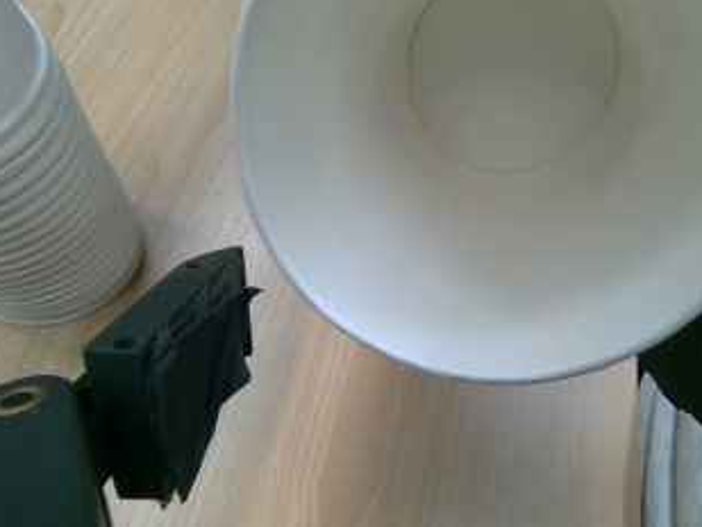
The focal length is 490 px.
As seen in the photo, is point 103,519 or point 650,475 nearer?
point 103,519

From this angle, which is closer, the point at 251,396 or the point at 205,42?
the point at 251,396

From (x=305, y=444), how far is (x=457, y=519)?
0.221ft

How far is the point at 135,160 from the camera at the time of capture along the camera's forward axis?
254 millimetres

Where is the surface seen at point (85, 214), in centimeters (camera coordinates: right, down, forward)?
(-9.1, -1.7, 17.8)

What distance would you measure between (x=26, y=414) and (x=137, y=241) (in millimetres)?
170

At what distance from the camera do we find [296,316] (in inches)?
8.80

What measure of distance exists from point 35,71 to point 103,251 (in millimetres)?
74

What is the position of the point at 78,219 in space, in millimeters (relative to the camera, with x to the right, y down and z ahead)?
(-93, -15, 176)

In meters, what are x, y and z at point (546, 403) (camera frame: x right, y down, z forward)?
(0.089, 0.063, 0.215)

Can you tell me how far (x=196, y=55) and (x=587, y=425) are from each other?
28.5 cm

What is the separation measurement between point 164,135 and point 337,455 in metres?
0.181

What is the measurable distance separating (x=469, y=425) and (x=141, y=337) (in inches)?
6.63

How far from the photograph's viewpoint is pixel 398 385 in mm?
213

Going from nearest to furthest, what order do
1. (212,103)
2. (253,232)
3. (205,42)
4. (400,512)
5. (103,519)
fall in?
(103,519) → (400,512) → (253,232) → (212,103) → (205,42)

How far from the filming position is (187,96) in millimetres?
276

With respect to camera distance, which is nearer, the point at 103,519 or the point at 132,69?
the point at 103,519

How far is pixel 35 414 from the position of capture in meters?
0.064

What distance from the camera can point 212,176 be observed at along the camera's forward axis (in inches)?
9.99

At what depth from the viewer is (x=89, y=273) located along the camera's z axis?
7.80 inches

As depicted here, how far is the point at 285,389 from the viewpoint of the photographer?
20.8 centimetres

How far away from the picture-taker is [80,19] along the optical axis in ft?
0.966

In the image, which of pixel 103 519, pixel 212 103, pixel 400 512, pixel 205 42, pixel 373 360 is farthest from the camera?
pixel 205 42
